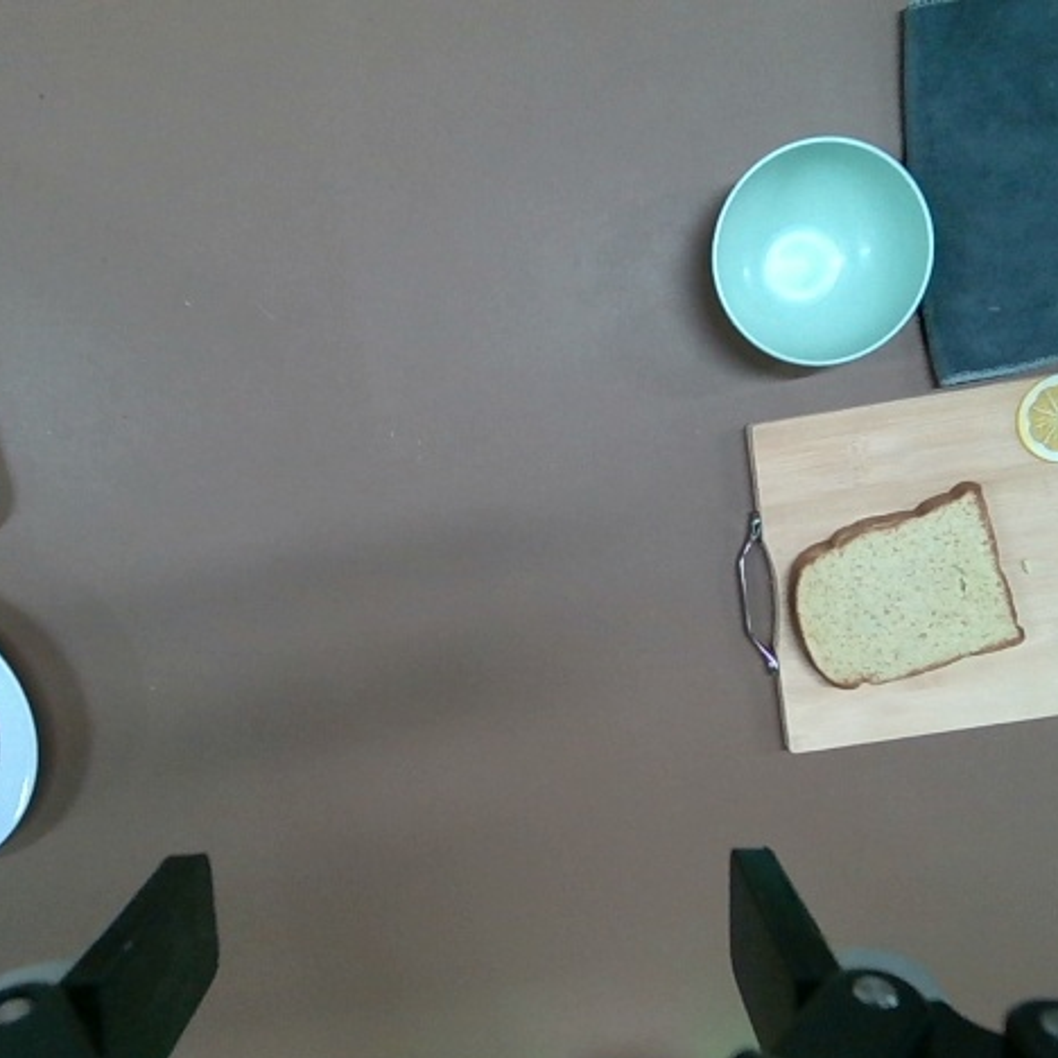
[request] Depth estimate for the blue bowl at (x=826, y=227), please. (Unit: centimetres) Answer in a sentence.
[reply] The range from the camera to the blue bowl at (x=826, y=227) is 56.1 centimetres.
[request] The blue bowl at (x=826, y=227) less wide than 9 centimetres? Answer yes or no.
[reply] no
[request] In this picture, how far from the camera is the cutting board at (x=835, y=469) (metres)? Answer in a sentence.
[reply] The cutting board at (x=835, y=469) has a depth from the camera of 0.590 metres.
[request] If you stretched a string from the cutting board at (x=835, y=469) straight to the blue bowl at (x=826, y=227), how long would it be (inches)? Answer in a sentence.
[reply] Measured in 3D, the distance from the cutting board at (x=835, y=469) to the blue bowl at (x=826, y=227) is 6.2 inches.
